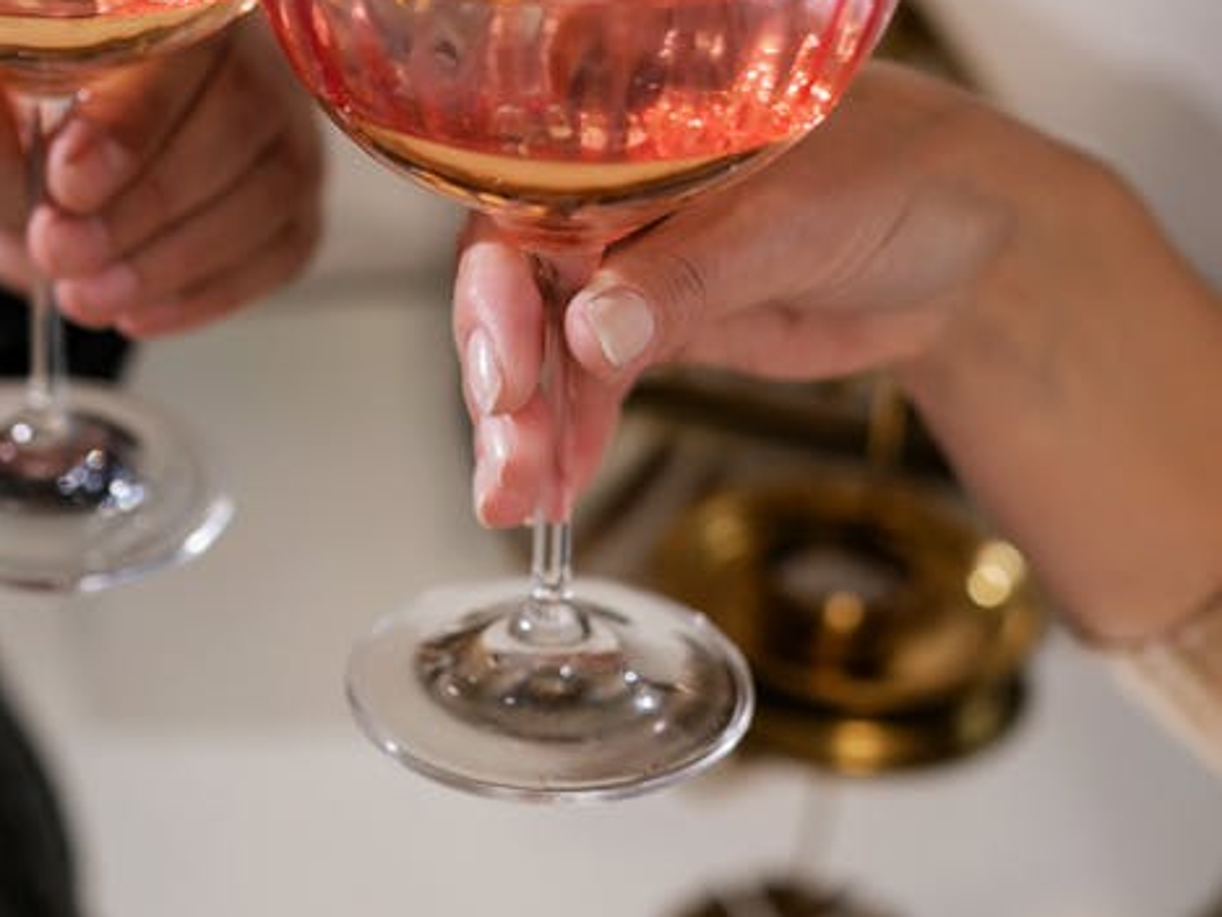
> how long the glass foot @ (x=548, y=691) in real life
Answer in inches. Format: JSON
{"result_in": 2.7}
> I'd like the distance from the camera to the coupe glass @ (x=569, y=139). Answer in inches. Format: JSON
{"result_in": 28.3}
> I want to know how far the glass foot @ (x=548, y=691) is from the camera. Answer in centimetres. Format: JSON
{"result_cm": 80.9}
